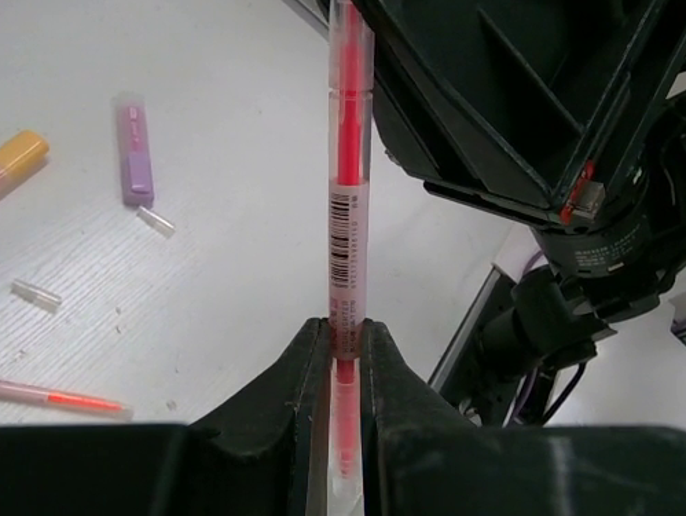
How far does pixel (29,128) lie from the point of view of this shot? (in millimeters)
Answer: 455 mm
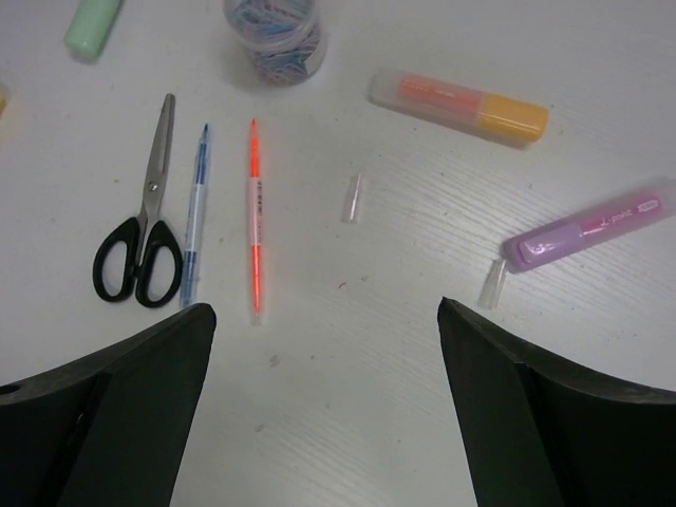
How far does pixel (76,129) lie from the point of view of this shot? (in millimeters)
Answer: 312 mm
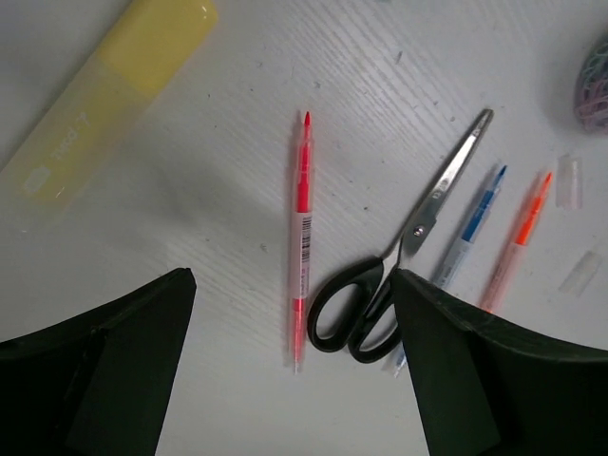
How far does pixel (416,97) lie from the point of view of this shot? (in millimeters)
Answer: 176 mm
